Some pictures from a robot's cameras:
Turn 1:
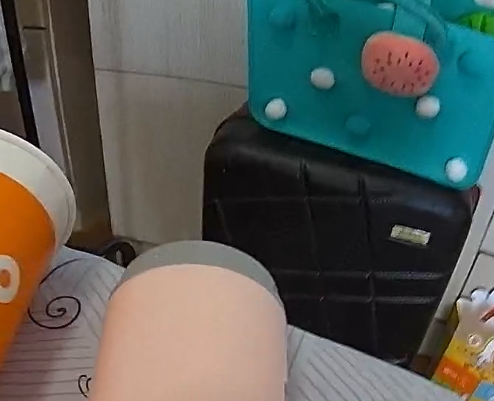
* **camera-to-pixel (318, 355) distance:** 21.3 centimetres
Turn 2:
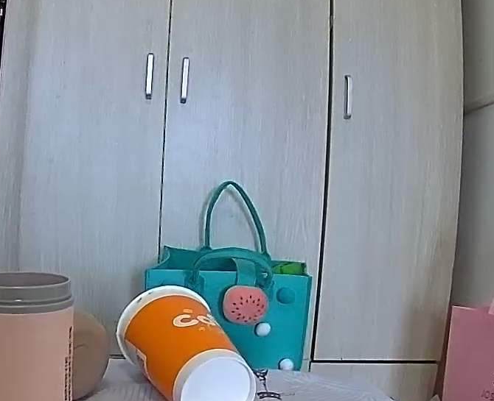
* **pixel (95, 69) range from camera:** 110.0 centimetres
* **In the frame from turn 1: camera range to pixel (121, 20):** 85.1 centimetres
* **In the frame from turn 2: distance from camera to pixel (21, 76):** 106.7 centimetres
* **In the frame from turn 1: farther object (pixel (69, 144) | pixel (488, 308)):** Pixel (69, 144)
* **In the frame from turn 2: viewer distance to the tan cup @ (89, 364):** 39.2 centimetres
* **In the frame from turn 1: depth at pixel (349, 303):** 72.8 centimetres
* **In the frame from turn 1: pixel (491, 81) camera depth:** 53.9 centimetres
